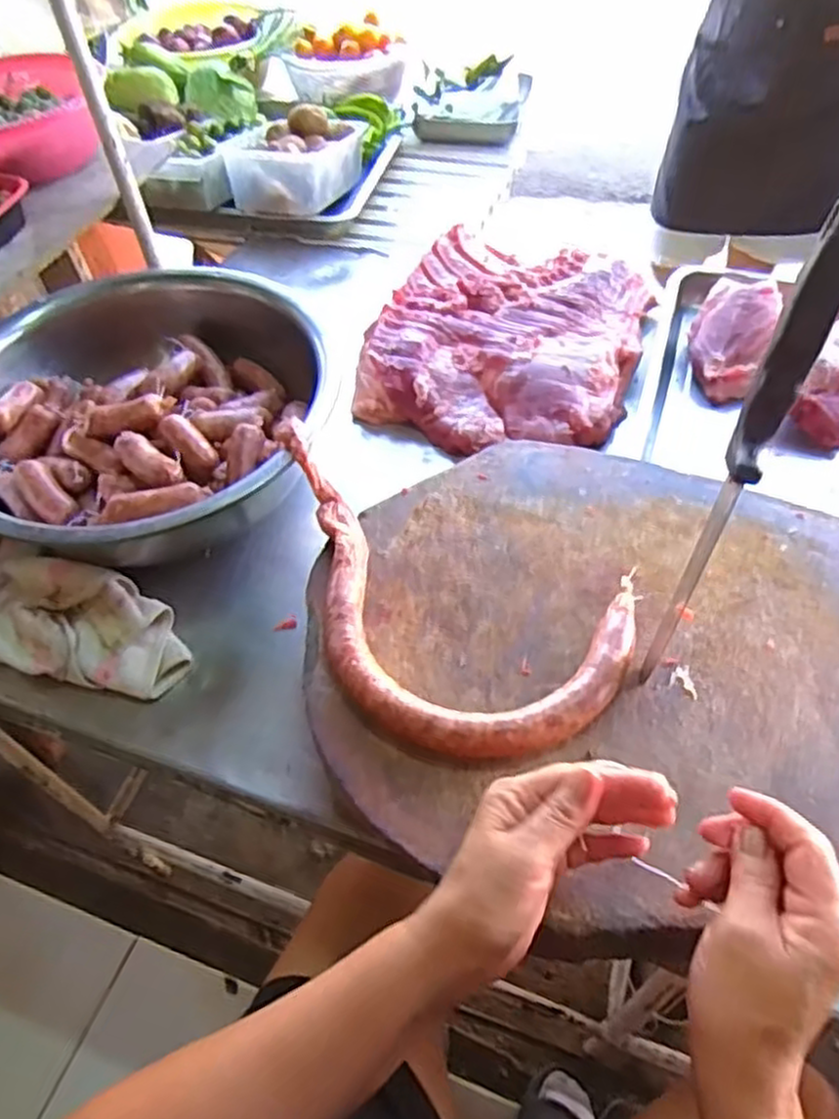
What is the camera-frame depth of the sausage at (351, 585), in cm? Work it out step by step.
Opposite edges: (282, 442), (634, 608)
Real size across the view: about 29.3 cm
Size in the image = sqrt((634 - 282)^2 + (608 - 442)^2) = 389 px
Focal length: about 740 px
Depth = focal length * real size / size in the image = 740 * 29.3 / 389 = 55.7 cm
